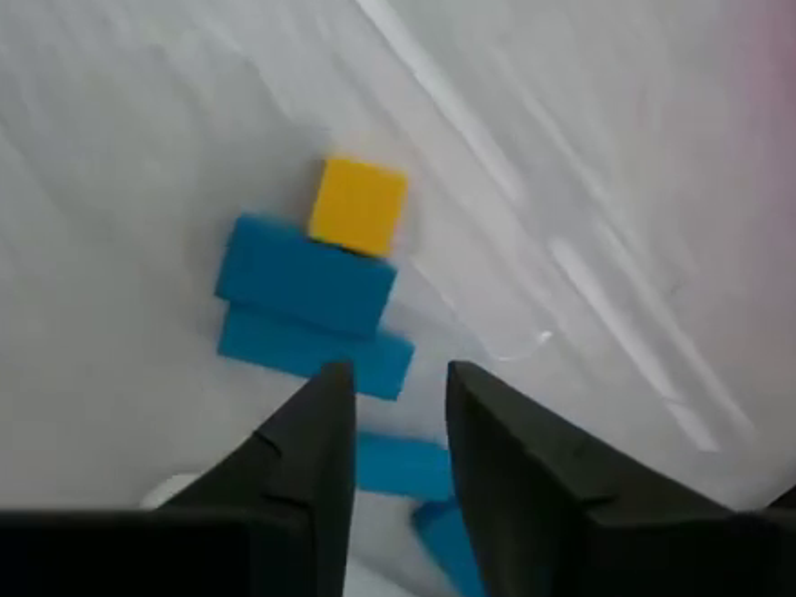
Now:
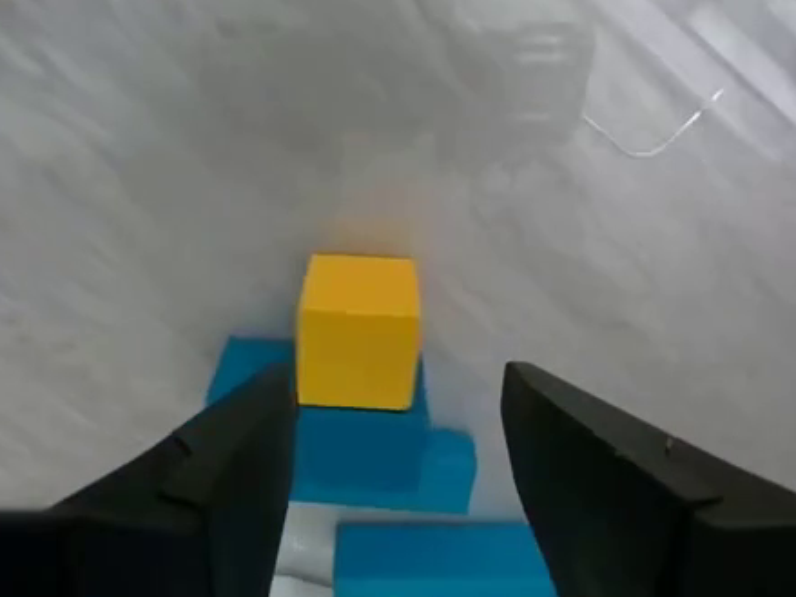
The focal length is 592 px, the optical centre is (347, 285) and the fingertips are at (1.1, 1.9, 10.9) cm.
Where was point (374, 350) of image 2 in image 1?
[371, 206]
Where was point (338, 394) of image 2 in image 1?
[338, 233]
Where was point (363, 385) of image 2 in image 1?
[356, 231]
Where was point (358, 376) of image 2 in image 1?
[354, 223]
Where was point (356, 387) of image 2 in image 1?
[351, 231]
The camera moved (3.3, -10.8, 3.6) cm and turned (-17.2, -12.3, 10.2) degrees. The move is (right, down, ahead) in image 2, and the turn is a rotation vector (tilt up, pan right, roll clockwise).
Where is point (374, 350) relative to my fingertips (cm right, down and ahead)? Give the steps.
Match in image 1: (371, 206)
Lens distortion: small
With the camera's turn undone = (371, 206) rotated by (17.2, 12.3, -10.2) degrees = (477, -10)
Parallax in y = -10 - 350 = -360 px
Pixels from centre = -10 - 285 = -295 px
Depth = (focal length · move down - pixels from centre · move ahead) / parallax = (592 · (-10.8) - (-295) · 3.6) / (-360) = (-6393.6 - (-1062)) / (-360) = -5331.6 / (-360) = 14.8 cm
Right of the camera = (x - centre x) · depth / focal length = (374 - 347) · 14.8 / 592 = 0.7 cm
Down from the camera = (y - centre y) · depth / focal length = (350 - 285) · 14.8 / 592 = 1.6 cm
From the fingertips = (right, down, depth) - fingertips = (0.7, 1.6, 14.8) - (1.1, 1.9, 10.9) = (-0.4, -0.3, 3.9) cm
Is that point where the fingertips would close? no
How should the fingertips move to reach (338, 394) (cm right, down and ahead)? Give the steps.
Match in image 1: (338, 233)
Lens distortion: small
With the camera's turn undone = (338, 233) rotated by (17.2, 12.3, -10.2) degrees = (444, 31)
Parallax in y = 31 - 394 = -363 px
Pixels from centre = 31 - 285 = -254 px
Depth = (focal length · move down - pixels from centre · move ahead) / parallax = (592 · (-10.8) - (-254) · 3.6) / (-363) = (-6393.6 - (-914.4)) / (-363) = -5479.2 / (-363) = 15.1 cm
Right of the camera = (x - centre x) · depth / focal length = (338 - 347) · 15.1 / 592 = -0.2 cm
Down from the camera = (y - centre y) · depth / focal length = (394 - 285) · 15.1 / 592 = 2.8 cm
From the fingertips = (right, down, depth) - fingertips = (-0.2, 2.8, 15.1) - (1.1, 1.9, 10.9) = (-1.3, 0.9, 4.2) cm
Is that point where the fingertips would close? no
